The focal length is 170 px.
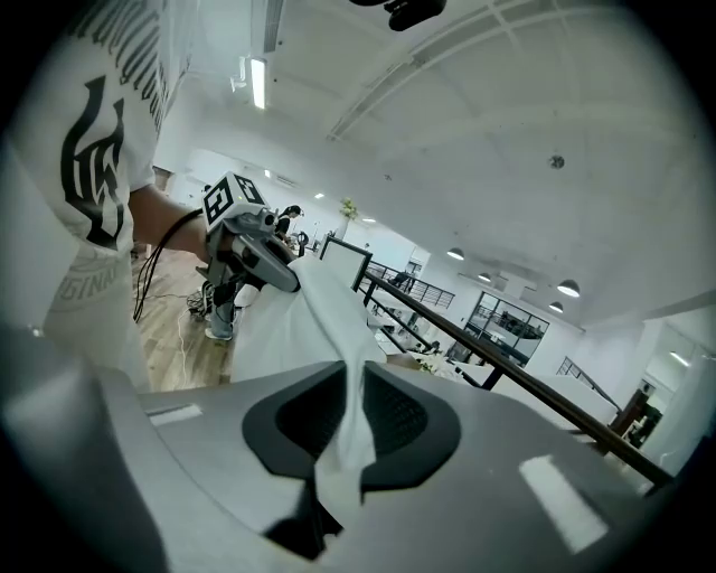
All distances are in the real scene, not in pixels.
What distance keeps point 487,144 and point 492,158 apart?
0.325 m

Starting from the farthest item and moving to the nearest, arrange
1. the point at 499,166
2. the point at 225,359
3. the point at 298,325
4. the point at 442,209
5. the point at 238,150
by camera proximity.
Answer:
the point at 442,209 → the point at 238,150 → the point at 499,166 → the point at 225,359 → the point at 298,325

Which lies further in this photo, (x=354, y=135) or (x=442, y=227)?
(x=442, y=227)

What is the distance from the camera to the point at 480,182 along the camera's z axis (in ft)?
9.373

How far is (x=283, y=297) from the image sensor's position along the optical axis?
20.9cm

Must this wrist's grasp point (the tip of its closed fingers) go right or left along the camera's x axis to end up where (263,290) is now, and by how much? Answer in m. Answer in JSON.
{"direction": "left", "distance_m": 0.133}

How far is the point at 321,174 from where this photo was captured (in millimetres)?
3614

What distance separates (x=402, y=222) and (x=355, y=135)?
2.712m

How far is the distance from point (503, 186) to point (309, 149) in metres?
4.282

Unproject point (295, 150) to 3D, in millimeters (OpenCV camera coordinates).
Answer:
(-1423, -2938, 3145)

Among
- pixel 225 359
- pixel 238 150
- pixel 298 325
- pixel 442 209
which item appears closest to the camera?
pixel 298 325

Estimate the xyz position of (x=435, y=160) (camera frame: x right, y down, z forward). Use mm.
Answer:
(1614, -2503, 2922)

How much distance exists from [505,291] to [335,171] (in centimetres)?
691.6

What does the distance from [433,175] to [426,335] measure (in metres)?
7.559

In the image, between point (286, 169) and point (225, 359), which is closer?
point (225, 359)

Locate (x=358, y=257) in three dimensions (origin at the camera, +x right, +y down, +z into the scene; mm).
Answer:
(-1, -159, 1207)

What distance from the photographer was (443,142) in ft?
7.671

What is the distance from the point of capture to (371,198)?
430.4 centimetres

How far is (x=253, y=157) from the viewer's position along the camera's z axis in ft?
9.486

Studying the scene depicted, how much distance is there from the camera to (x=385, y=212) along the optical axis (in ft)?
15.065

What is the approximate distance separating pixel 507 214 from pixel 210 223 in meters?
5.141

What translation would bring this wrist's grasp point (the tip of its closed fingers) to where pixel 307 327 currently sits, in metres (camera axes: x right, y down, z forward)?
(-0.051, 0.000, 0.075)

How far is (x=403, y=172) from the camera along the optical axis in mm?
3917

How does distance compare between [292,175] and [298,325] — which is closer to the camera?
[298,325]

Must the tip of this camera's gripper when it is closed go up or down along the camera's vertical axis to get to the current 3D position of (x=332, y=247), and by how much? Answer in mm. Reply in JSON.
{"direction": "up", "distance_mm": 303}

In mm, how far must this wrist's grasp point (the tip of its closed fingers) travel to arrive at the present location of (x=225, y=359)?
1648

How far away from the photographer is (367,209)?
4419 mm
